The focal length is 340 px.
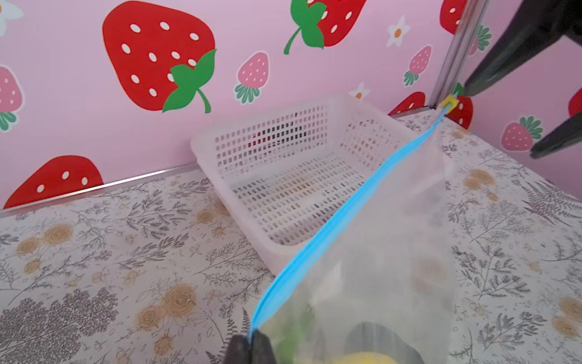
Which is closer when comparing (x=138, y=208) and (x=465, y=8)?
(x=138, y=208)

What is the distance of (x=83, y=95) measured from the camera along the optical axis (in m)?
0.499

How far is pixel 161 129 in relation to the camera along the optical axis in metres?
0.603

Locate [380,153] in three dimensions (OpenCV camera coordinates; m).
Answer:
(0.162, -0.050, 0.662)

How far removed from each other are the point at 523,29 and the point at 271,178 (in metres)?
0.479

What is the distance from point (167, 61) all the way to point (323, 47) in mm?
316

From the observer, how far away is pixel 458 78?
0.923 metres

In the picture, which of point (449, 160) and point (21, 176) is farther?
point (449, 160)

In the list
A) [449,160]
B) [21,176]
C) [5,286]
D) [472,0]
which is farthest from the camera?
[472,0]

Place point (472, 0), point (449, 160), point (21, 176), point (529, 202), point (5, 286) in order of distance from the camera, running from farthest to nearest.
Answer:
point (472, 0)
point (449, 160)
point (529, 202)
point (21, 176)
point (5, 286)

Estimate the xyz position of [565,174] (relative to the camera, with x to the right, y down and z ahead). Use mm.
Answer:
(564, -20, 787)

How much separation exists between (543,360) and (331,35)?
566mm

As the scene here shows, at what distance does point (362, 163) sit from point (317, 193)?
124 millimetres

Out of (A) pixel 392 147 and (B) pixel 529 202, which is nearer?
(A) pixel 392 147

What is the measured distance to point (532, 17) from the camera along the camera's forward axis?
0.645 feet

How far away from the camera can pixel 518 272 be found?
0.567 m

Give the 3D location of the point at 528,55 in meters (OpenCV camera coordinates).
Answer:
(0.144, -0.074, 0.225)

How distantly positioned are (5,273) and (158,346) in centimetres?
24.2

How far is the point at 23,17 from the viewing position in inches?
15.87

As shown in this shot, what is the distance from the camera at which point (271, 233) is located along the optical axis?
54.6 centimetres

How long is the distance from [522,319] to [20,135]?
0.758m

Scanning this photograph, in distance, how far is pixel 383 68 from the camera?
2.654 feet

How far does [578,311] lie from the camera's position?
532 millimetres
